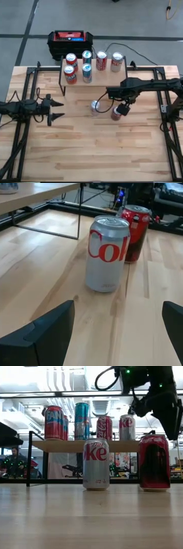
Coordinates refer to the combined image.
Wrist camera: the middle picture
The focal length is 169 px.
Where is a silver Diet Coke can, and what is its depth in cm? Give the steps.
Pixel: (106, 253)
Opposite edges: (87, 251), (124, 256)
Span in the image = √((124 - 87)² + (256 - 251)²) = 37 px
Physical span ≈ 6.0 cm
Distance = focal length · physical span / span in the image = 169 · 6.0 / 37 = 27.4 cm
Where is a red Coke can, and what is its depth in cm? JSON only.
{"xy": [136, 225], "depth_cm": 35.6}
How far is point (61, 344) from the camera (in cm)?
8.2
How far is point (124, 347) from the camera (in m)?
0.227
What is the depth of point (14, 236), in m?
0.449
